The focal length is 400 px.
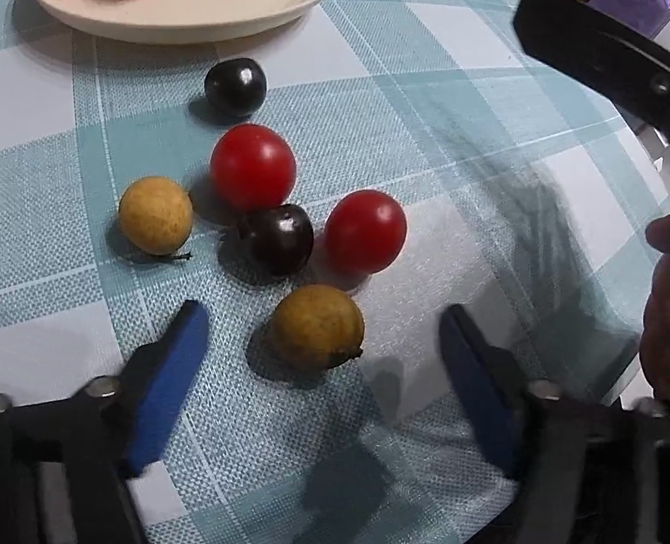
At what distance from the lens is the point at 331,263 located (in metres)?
0.150

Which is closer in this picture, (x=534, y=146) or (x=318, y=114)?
(x=318, y=114)

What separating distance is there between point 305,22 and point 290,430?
0.684 feet

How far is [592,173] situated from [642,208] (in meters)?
0.067

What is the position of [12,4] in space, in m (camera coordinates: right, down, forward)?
(-0.198, -0.150, 0.140)

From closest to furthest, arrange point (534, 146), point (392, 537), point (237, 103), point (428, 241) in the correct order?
point (392, 537) → point (237, 103) → point (428, 241) → point (534, 146)

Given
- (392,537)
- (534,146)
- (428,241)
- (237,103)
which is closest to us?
(392,537)

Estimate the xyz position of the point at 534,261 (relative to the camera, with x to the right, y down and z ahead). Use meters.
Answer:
(0.100, -0.002, 0.184)

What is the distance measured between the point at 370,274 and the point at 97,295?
10.0 centimetres

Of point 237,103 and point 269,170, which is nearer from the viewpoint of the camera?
point 269,170

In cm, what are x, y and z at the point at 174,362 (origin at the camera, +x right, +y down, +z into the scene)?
(-3.9, 2.4, 9.3)

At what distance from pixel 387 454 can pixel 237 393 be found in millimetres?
56

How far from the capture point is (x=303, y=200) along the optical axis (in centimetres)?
15.7

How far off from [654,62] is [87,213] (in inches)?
7.04

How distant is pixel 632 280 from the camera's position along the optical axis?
209 millimetres

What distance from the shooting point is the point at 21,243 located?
114mm

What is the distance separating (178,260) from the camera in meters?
0.133

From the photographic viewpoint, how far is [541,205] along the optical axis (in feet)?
0.660

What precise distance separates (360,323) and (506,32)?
0.967ft

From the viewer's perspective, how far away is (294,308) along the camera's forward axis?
0.117 metres

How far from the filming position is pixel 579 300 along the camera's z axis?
0.186 meters

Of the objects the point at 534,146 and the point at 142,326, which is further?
the point at 534,146

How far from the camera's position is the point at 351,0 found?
0.723 ft
